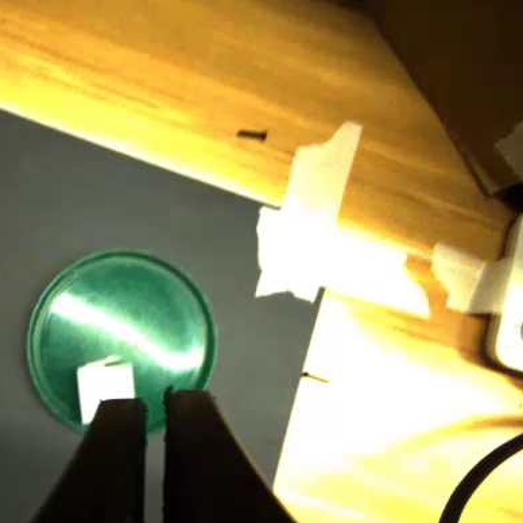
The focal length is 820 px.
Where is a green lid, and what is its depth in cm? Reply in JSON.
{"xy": [126, 306], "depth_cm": 32.5}
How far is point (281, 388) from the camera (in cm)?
34.3
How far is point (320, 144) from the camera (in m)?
0.352
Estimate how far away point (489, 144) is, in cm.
33.6
